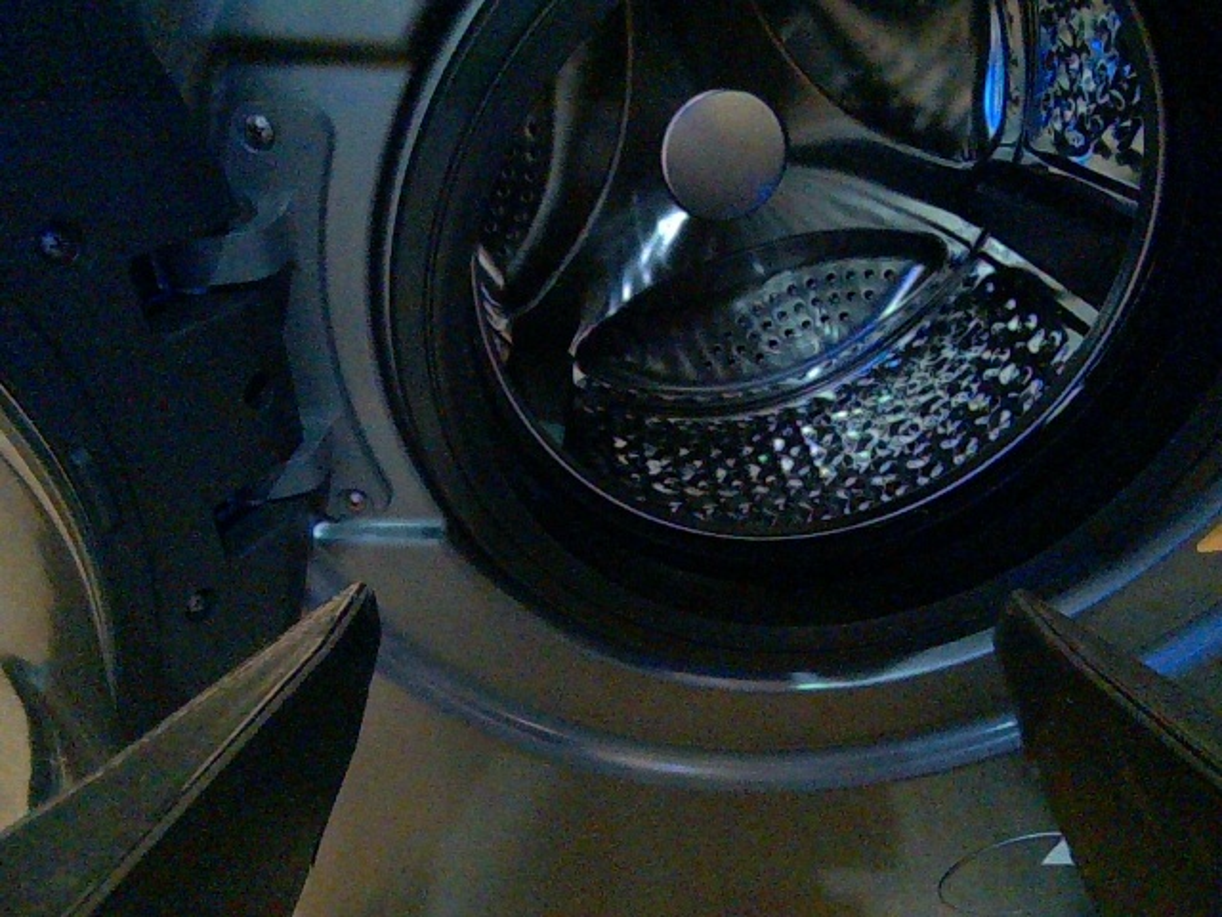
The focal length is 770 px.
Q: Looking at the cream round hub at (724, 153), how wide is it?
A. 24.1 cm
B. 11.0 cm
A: B. 11.0 cm
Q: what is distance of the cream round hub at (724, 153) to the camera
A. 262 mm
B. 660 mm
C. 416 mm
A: B. 660 mm
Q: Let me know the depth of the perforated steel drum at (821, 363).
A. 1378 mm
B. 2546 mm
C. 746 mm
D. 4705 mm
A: C. 746 mm
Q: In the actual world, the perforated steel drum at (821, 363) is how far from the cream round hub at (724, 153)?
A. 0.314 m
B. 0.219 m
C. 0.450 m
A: B. 0.219 m
